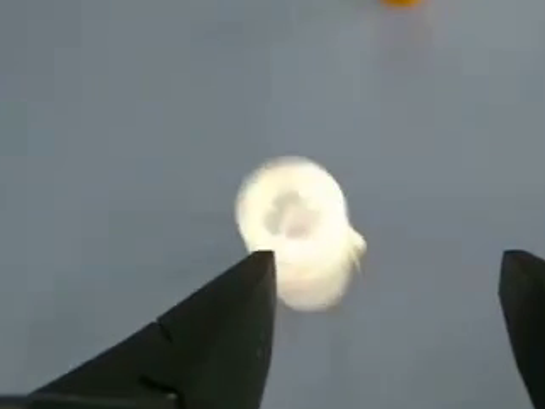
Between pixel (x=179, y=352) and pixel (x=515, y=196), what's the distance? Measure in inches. 7.1 in
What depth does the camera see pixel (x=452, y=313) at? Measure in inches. 7.7 in
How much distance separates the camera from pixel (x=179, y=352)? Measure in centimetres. 6.9 cm
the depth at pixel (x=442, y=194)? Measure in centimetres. 21.6 cm
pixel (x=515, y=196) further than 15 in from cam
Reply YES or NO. NO
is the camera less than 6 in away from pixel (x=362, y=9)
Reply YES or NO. NO
